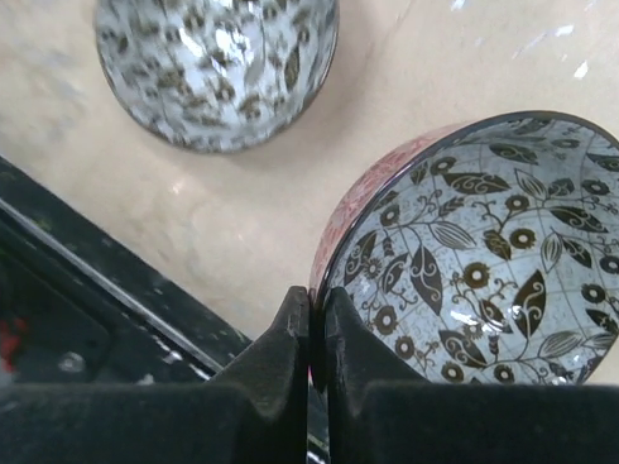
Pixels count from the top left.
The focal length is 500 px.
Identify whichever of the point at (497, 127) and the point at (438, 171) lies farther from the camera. The point at (438, 171)
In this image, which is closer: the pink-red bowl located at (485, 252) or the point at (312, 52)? The pink-red bowl located at (485, 252)
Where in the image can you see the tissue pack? Tissue pack not found
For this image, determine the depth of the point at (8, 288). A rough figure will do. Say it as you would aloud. Thirty-three centimetres
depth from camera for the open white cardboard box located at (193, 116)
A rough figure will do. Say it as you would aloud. Not in view
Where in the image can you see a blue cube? Not in frame
